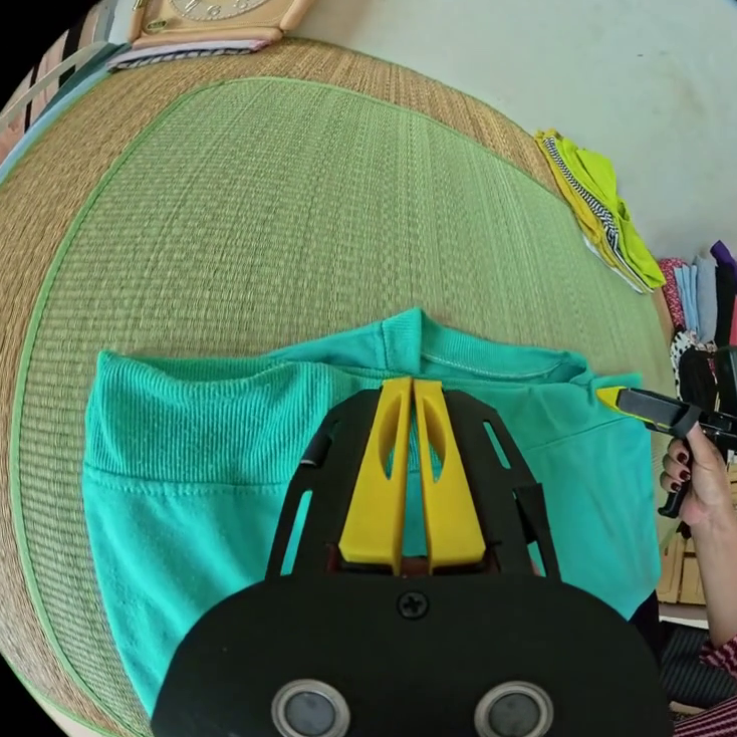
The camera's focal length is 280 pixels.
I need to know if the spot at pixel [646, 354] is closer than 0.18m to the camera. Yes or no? No
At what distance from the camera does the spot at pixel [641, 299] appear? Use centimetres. 47.4cm
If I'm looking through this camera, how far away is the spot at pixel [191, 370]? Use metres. 0.145m
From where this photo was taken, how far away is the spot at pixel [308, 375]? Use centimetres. 14.9cm
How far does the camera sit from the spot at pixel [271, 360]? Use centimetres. 15.6cm
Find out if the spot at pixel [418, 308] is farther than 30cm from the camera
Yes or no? No
